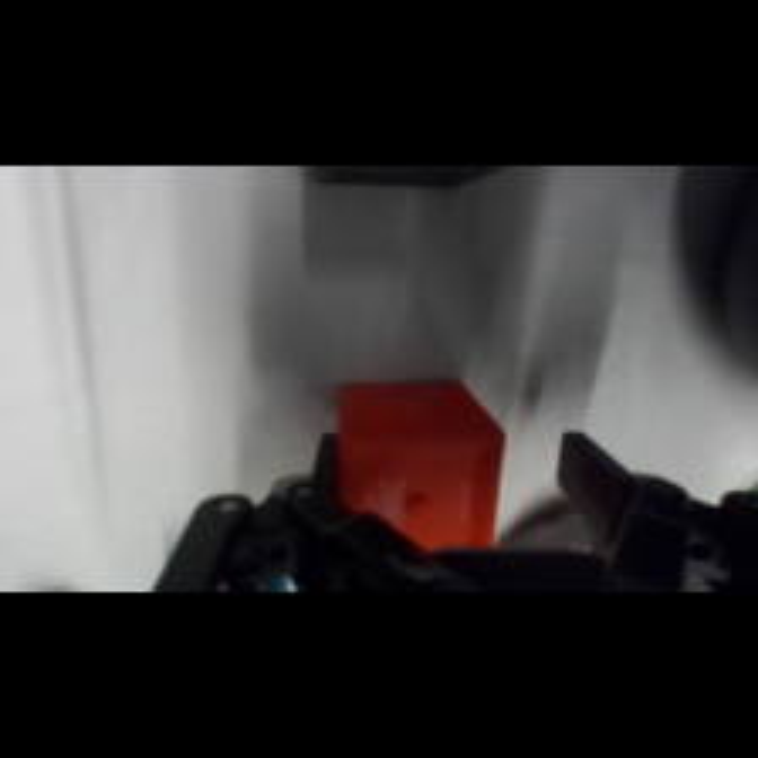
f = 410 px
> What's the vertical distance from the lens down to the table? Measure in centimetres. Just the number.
16.6
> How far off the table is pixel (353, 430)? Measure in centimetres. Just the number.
4.7
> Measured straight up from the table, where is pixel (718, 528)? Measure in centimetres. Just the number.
8.6
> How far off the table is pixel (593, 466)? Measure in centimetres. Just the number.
5.8
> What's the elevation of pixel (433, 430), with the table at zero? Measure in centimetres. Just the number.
4.8
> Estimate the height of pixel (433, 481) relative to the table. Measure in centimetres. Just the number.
5.7
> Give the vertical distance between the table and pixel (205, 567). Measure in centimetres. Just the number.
9.9
